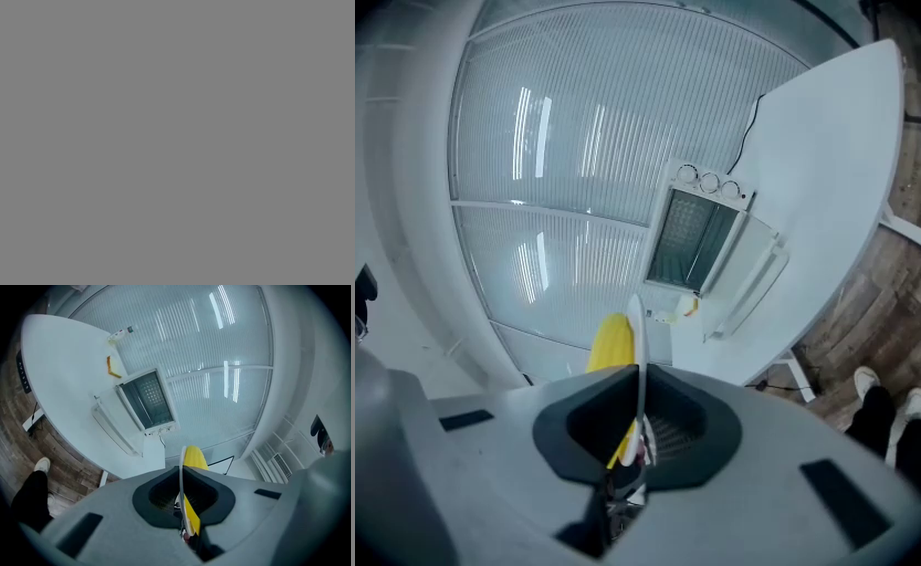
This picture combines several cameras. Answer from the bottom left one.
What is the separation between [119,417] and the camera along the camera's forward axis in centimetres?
37.0

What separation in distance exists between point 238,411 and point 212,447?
0.69 meters

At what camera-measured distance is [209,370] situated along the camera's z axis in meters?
0.60

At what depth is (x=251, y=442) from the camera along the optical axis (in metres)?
1.46

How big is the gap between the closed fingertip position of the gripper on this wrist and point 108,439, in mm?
327

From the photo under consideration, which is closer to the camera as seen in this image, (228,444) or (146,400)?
(146,400)

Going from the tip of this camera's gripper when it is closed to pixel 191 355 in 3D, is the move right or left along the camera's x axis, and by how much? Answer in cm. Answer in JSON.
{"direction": "right", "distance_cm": 10.2}

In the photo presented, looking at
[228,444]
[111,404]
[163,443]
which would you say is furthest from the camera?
[228,444]

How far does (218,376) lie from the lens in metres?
0.65

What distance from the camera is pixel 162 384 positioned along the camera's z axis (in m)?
0.40

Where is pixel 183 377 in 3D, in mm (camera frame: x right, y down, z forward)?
(54, -387, 622)

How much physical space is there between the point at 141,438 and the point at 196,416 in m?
0.60

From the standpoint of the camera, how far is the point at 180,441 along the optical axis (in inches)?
43.74

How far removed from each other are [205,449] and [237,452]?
103.7 centimetres

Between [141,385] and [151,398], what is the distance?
13.3 centimetres

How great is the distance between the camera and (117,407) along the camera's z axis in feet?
1.22

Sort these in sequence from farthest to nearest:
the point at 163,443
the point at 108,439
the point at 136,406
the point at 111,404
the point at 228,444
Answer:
the point at 228,444
the point at 163,443
the point at 136,406
the point at 111,404
the point at 108,439

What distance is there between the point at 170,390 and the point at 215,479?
2.386 ft

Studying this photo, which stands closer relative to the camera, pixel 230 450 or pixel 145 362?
pixel 145 362

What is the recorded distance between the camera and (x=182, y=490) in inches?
3.68

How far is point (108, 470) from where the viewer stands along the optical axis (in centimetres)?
22.4

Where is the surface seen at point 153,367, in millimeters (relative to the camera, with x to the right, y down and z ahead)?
(-112, -275, 340)

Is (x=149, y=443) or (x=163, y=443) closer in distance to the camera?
(x=149, y=443)

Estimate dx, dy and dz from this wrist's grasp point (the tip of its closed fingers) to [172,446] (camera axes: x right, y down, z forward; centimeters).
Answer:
(-8.6, 25.1, 105.0)

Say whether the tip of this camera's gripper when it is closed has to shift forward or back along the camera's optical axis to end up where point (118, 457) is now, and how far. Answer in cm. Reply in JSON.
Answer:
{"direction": "forward", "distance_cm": 18.8}

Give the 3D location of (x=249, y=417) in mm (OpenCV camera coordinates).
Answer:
(1075, -118, 1011)

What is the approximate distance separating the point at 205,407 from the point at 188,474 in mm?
839
